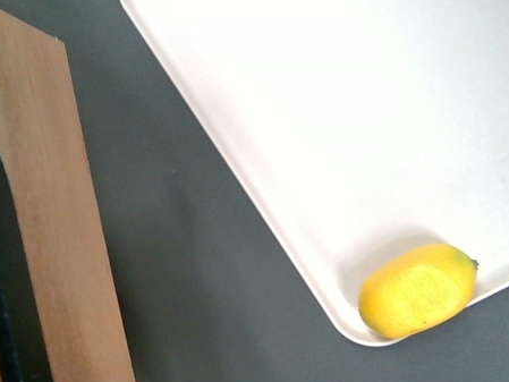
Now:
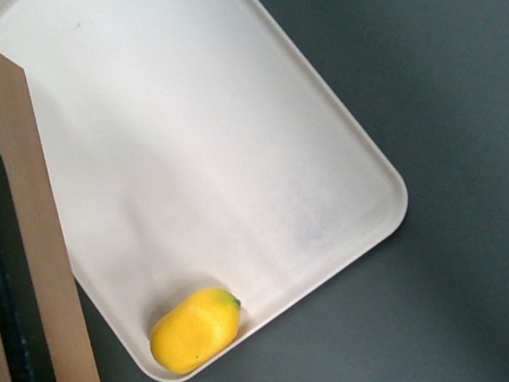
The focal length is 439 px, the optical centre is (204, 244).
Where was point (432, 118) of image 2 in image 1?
out of view
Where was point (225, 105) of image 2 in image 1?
[471, 22]
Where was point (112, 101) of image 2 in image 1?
[322, 20]
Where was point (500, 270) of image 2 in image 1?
out of view
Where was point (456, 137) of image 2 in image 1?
out of view
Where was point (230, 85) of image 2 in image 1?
out of view
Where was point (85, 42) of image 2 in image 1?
out of view
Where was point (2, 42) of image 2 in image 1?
out of view
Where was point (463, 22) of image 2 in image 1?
out of view
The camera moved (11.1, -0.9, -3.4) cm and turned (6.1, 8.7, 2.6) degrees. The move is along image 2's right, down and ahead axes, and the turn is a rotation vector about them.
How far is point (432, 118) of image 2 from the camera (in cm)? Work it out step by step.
In image 1: out of view, so can't triangulate
Depth ≈ 33.9 cm
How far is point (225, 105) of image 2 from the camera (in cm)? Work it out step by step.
In image 1: (471, 22)
Lens distortion: small
Without the rotation = (471, 22) rotated by (-6.1, -8.7, -2.6) degrees = (369, 82)
Disparity in x = 369 − 225 = 144 px
Pixels from centre = 369 − 204 = 165 px
Depth = (focal length × move right − pixels from centre × move ahead) ÷ disparity = (439 × 11.1 − 165 × (-3.4)) ÷ 144 = (4872.9 − (-561)) ÷ 144 = 5433.9 ÷ 144 = 37.7 cm
